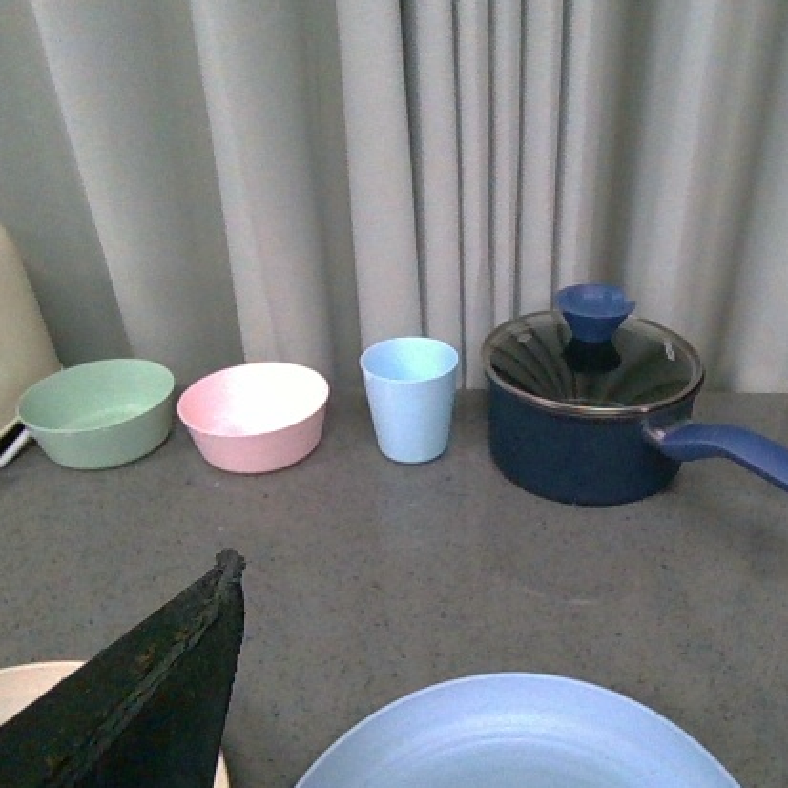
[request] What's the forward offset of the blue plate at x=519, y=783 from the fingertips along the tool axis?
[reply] approx. 15.3 cm
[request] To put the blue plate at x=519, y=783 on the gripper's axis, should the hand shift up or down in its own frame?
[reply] down
